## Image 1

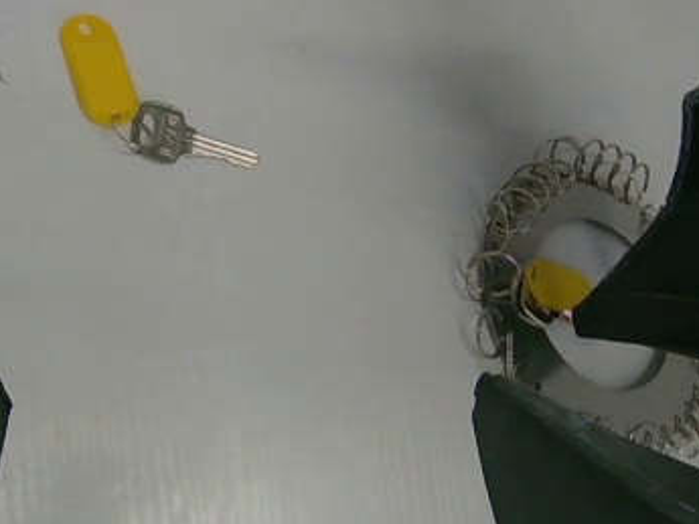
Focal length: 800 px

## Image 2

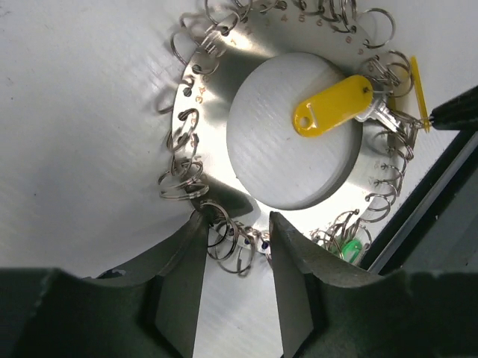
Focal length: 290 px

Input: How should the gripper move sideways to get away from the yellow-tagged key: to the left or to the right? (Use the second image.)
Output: left
